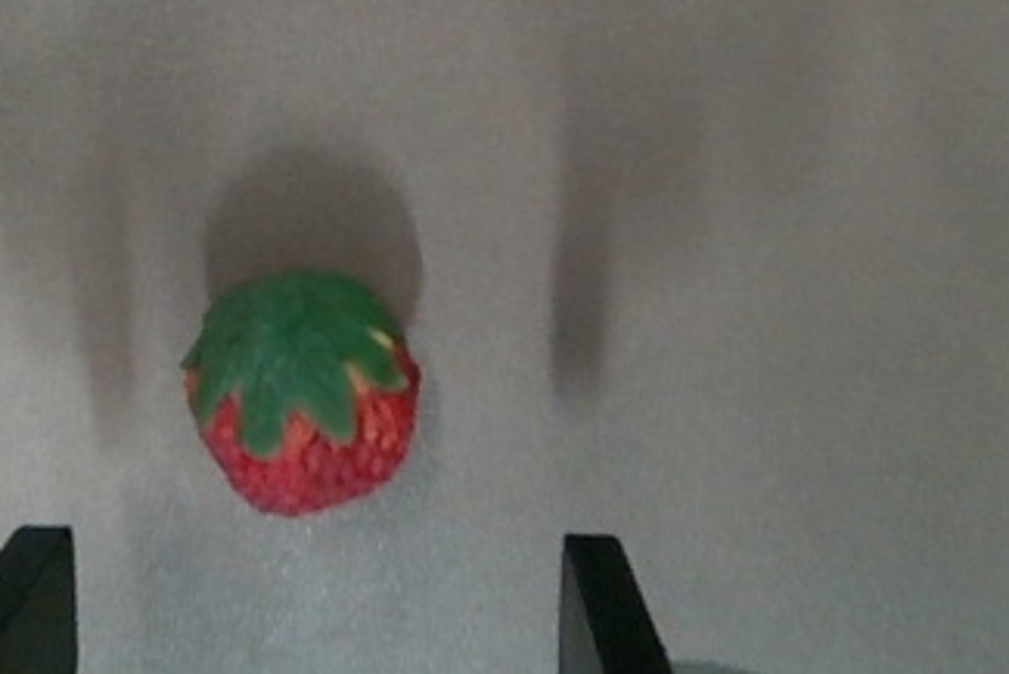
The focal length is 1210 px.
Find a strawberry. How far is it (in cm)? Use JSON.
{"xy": [302, 377], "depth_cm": 15.4}
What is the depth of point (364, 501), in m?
0.184
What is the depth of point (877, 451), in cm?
18.3
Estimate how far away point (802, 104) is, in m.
0.169
